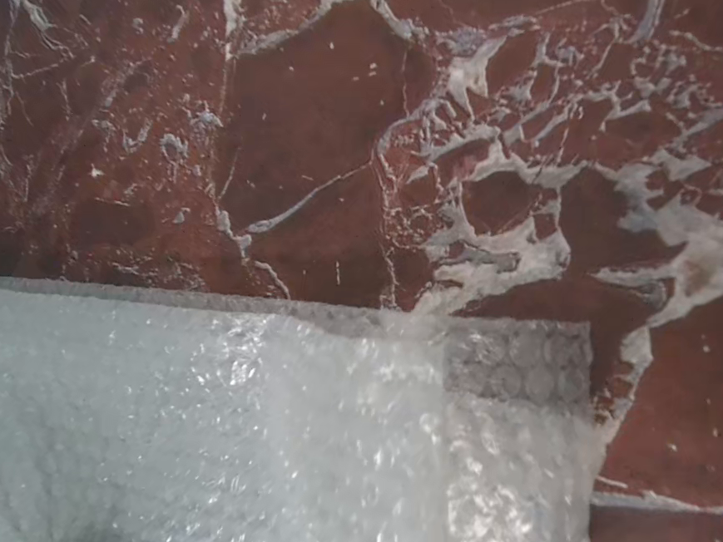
> Estimate the distance from the camera to point (136, 369). Answer in a sentence.
It's roughly 24.7 centimeters from the lens.
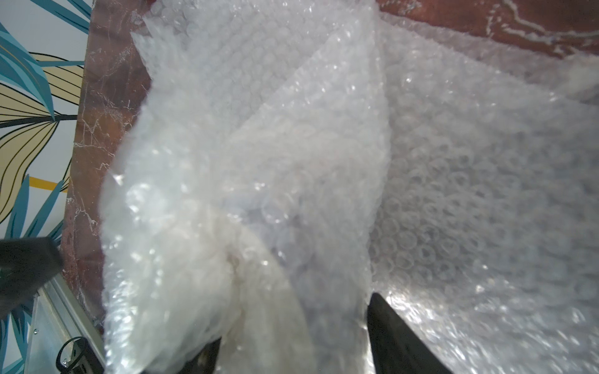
> Estimate the distance from the camera to point (463, 198). Answer in a sentence.
It's roughly 11.2 centimeters from the lens.
